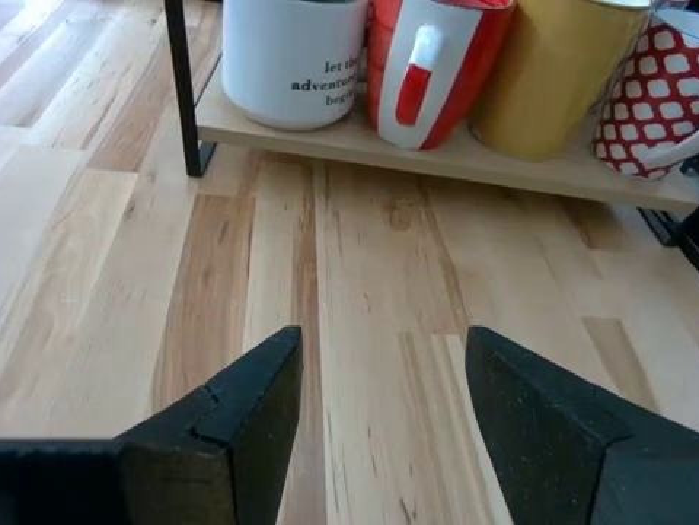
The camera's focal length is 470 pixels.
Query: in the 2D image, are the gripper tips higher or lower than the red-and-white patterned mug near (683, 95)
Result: In the 2D image, the gripper tips appear lower than the red-and-white patterned mug near (683, 95).
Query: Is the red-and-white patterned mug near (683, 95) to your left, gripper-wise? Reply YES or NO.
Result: NO
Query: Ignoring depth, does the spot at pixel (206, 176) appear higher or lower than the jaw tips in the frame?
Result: The spot at pixel (206, 176) is higher in the frame.
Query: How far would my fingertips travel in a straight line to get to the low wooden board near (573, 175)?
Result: Around 321 mm, I'd say.
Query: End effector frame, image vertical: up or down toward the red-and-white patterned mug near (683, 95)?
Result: Up, toward the red-and-white patterned mug near (683, 95).
